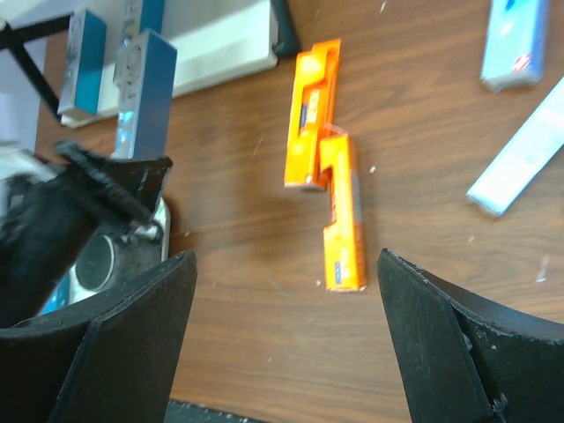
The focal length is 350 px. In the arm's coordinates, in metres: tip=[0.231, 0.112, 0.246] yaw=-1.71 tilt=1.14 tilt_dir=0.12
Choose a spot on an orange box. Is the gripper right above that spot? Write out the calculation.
Orange box: pixel (315, 65)
Where the gripper would land: (401, 273)
Offset right in the image ≈ -0.073 m
Offset up in the image ≈ 0.236 m
Image right, in the arm's axes = (cos(yaw), sin(yaw)) = (cos(-1.71), sin(-1.71)) = (-0.139, -0.990)
Image up, in the arm's axes = (-sin(yaw), cos(yaw)) = (0.990, -0.139)
Move = offset right × image right + offset up × image up = -0.073 × (-0.139, -0.990) + 0.236 × (0.990, -0.139) = (0.244, 0.039) m
New position = tip + move = (0.231, 0.112) + (0.244, 0.039) = (0.475, 0.151) m
Distance to move = √(0.244² + 0.039²) = 0.247 m
Lined up (within 0.02 m)? 0.247 ≥ 0.02, so no
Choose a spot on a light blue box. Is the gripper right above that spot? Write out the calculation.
Light blue box: pixel (514, 56)
Where the gripper would land: (401, 273)
Offset right in the image ≈ 0.115 m
Offset up in the image ≈ 0.179 m
Image right, in the arm's axes = (cos(yaw), sin(yaw)) = (cos(-1.71), sin(-1.71)) = (-0.139, -0.990)
Image up, in the arm's axes = (-sin(yaw), cos(yaw)) = (0.990, -0.139)
Move = offset right × image right + offset up × image up = 0.115 × (-0.139, -0.990) + 0.179 × (0.990, -0.139) = (0.161, -0.139) m
New position = tip + move = (0.231, 0.112) + (0.161, -0.139) = (0.392, -0.027) m
Distance to move = √(0.161² + (-0.139)²) = 0.213 m
Lined up (within 0.02 m)? 0.213 ≥ 0.02, so no
